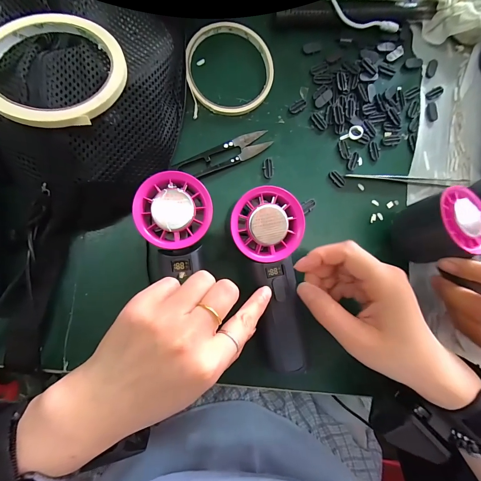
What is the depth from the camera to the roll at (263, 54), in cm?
26.7
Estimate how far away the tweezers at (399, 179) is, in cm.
28.0
